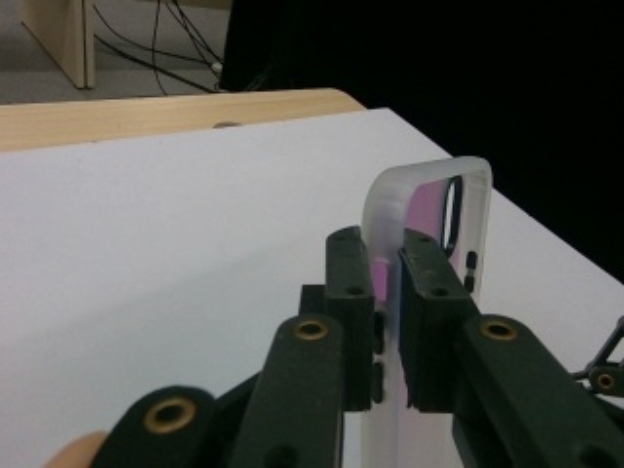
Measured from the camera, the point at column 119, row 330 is 0.24 m away.
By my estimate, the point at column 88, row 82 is 1.60 m from the camera.
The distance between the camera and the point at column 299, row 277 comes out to 0.32 m.
